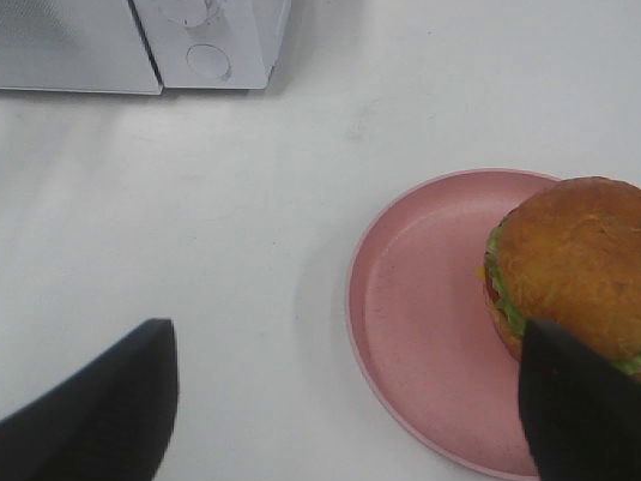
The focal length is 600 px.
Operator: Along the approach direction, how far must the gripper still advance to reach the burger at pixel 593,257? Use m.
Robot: 0.164 meters forward.
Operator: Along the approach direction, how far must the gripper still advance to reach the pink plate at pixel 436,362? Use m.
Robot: 0.209 meters forward.
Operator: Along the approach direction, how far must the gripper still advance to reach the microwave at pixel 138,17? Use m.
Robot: 0.407 meters forward.
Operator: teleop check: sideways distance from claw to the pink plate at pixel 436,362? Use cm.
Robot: Maybe 5.8 centimeters right.
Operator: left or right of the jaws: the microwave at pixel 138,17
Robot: The microwave at pixel 138,17? left.
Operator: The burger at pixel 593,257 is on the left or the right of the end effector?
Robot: Should be right.
